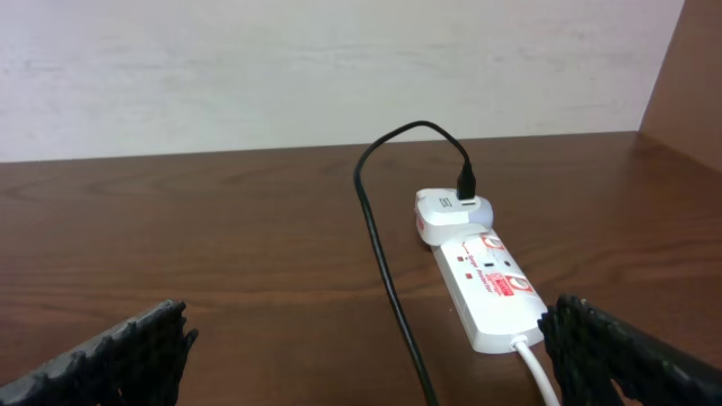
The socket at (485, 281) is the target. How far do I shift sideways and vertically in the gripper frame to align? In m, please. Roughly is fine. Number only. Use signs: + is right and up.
0.10, -0.11

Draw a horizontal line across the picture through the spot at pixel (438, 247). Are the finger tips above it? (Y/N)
N

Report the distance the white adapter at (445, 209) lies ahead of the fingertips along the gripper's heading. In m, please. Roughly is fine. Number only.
0.24

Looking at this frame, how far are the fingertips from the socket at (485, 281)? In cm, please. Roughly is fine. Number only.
23

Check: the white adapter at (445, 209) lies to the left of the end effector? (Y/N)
N

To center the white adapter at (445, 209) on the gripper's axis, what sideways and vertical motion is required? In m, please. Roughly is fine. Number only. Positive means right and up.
0.08, -0.08

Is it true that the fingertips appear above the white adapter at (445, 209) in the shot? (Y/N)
N

